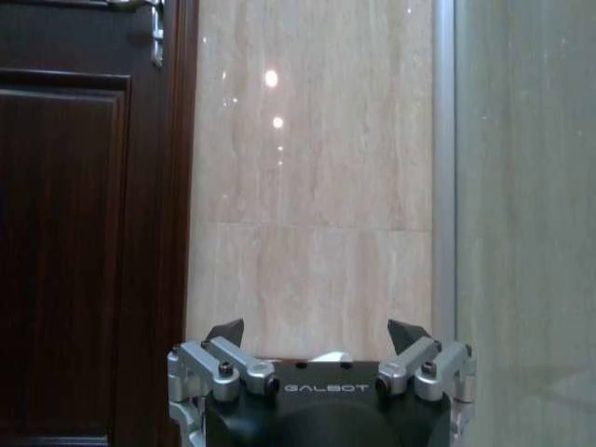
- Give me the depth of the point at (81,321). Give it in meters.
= 0.691
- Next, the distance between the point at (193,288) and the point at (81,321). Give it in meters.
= 0.312
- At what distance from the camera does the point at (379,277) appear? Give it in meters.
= 0.621
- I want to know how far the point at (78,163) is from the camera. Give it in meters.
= 0.709
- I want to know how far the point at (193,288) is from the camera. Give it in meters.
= 0.604
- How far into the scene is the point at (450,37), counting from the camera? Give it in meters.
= 0.642
